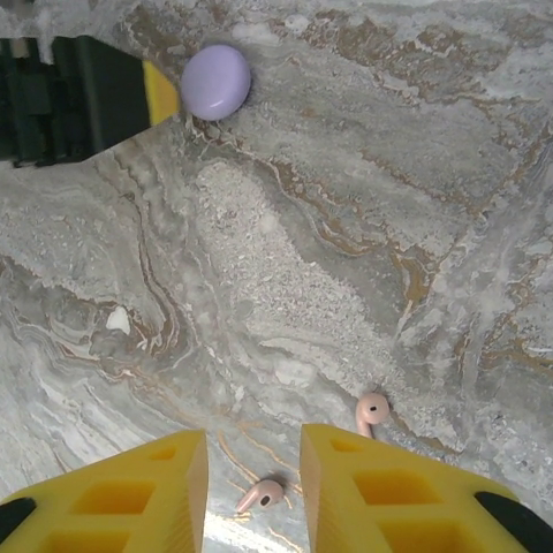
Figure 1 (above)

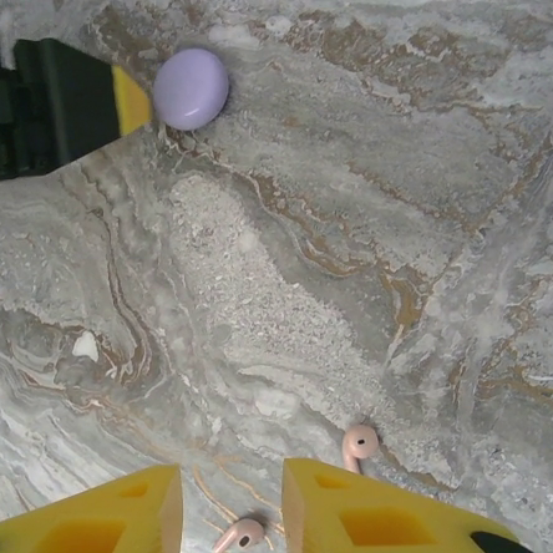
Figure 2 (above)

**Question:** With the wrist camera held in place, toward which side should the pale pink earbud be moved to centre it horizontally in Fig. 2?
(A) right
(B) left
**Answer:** (B) left

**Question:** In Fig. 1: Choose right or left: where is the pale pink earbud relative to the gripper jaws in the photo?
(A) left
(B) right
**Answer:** (B) right

